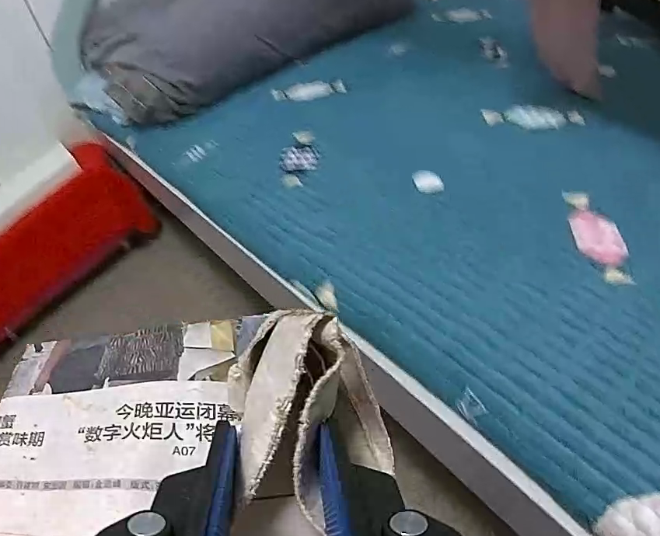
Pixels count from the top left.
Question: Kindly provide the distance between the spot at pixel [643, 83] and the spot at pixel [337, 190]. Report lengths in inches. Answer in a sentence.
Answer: The straight-line distance between the spot at pixel [643, 83] and the spot at pixel [337, 190] is 26.7 inches.

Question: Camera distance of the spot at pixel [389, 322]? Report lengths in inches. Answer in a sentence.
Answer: The estimated depth of the spot at pixel [389, 322] from the camera is 20.6 inches.

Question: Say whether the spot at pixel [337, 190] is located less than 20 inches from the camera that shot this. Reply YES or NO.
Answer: NO.

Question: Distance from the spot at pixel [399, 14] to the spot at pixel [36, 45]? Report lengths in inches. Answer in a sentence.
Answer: The real-world distance between the spot at pixel [36, 45] and the spot at pixel [399, 14] is approximately 46.5 inches.

